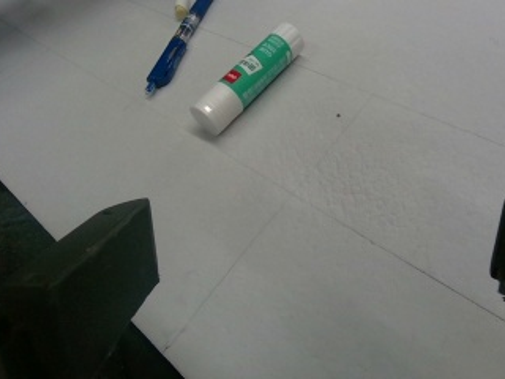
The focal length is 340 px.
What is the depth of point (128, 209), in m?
0.08
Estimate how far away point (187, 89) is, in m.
0.27
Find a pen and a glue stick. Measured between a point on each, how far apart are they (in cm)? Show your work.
Pen: pixel (174, 46), depth ≈ 28.4 cm
Glue stick: pixel (248, 67), depth ≈ 23.3 cm
Offset across the image ≈ 7.7 cm
Depth offset = 28.4 - 23.3 = 5.1 cm
Total distance = √(offset across the image² + depth offset²) = √(7.7² + 5.1²) = 9.2 cm
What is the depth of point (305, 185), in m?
0.21
